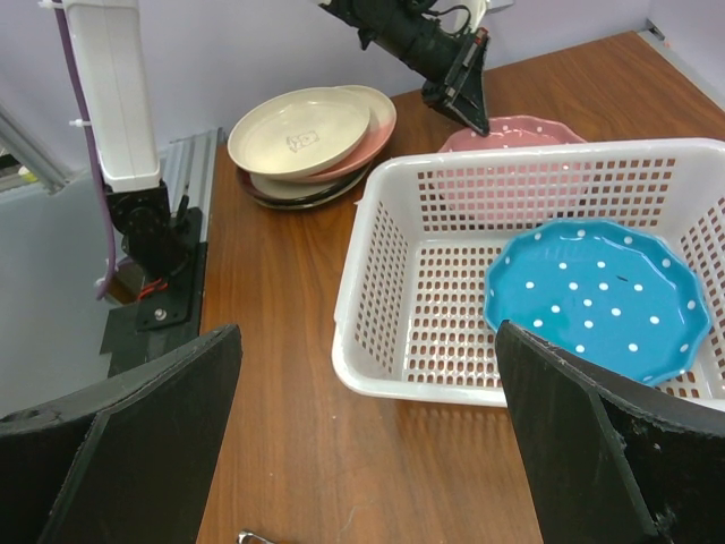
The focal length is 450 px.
Tell me the distance from the viewpoint to the spot at (214, 455). -> About 125 mm
Which object has the greater depth, the spot at (296, 271) or the spot at (219, 408)? -> The spot at (296, 271)
what depth is the spot at (333, 42) at -> About 685 mm
What margin of depth does the spot at (474, 294) have over the spot at (158, 442)? -> About 386 mm
How long would a straight line from the spot at (296, 271) to the spot at (214, 455) be? -> About 438 mm
Checking: how far is the spot at (342, 262) from my camera right now? -> About 549 mm
how far is the spot at (474, 294) from the spot at (333, 42) in real life -> About 466 mm
